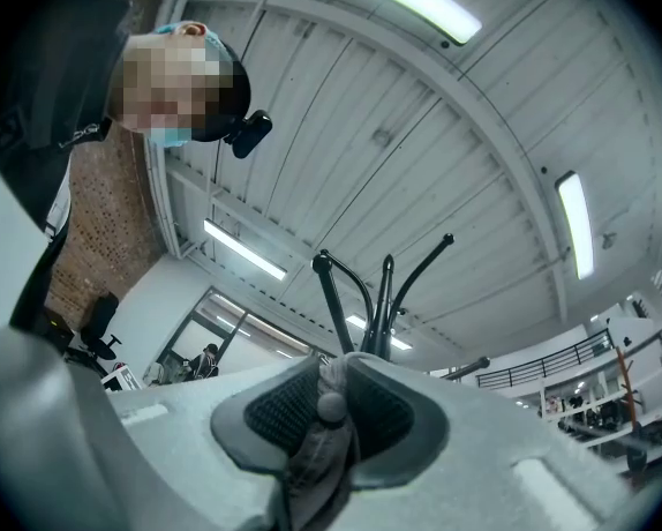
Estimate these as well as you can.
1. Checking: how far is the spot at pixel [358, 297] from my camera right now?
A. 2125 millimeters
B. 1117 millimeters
A
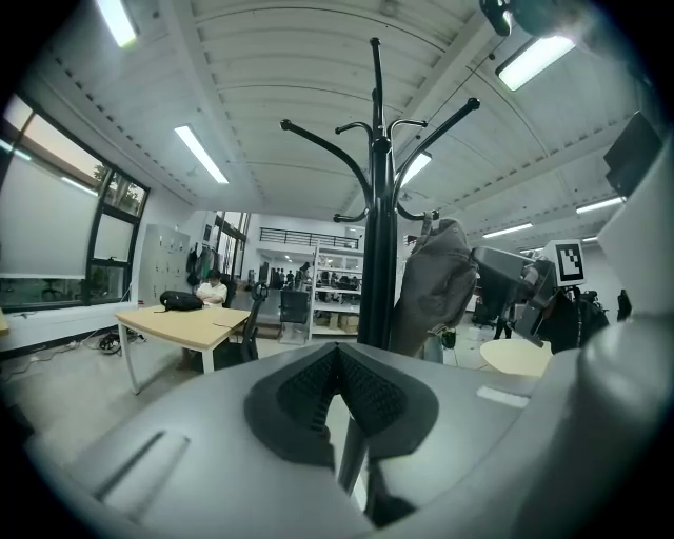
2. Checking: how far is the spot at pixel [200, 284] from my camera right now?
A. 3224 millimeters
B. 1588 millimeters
A
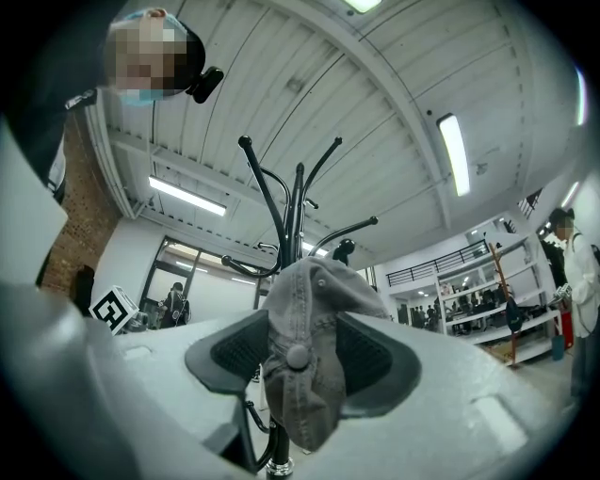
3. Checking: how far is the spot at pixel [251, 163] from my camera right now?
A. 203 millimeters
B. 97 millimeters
A
